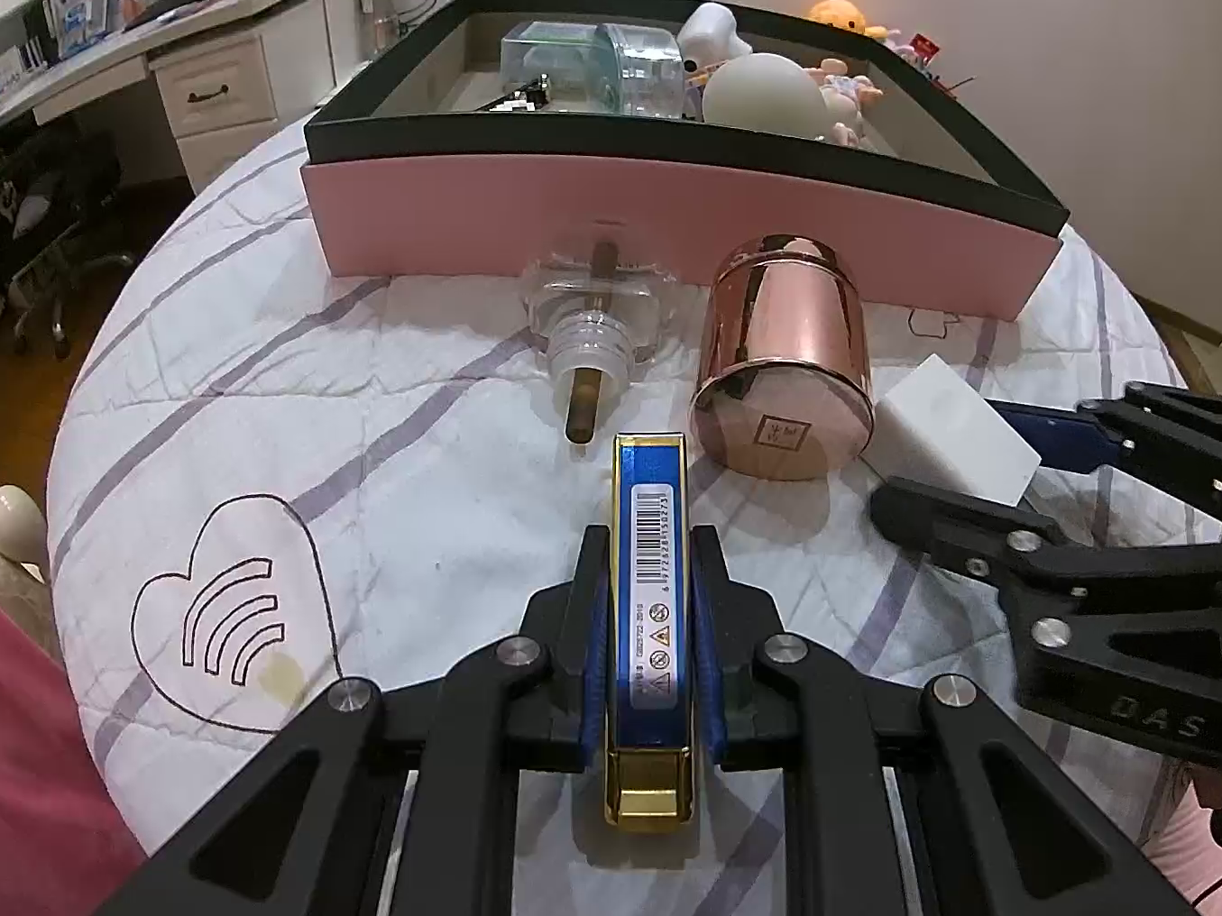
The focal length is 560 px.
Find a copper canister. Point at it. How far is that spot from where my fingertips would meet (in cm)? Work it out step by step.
Where the fingertips would meet: pixel (642, 545), depth ≈ 13.1 cm
Copper canister: pixel (784, 387), depth ≈ 12.2 cm
Forward = object depth − fingertip depth = 12.2 − 13.1 = -0.9 cm
Right of the fingertips ≈ 3.2 cm
Down from the fingertips ≈ -3.8 cm
Distance = √(forward² + right² + down²) = √((-0.9)² + 3.2² + (-3.8)²) = 5.0 cm
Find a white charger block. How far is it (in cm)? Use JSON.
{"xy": [939, 435], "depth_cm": 13.5}
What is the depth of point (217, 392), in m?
0.135
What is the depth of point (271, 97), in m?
0.754
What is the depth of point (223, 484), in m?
0.118
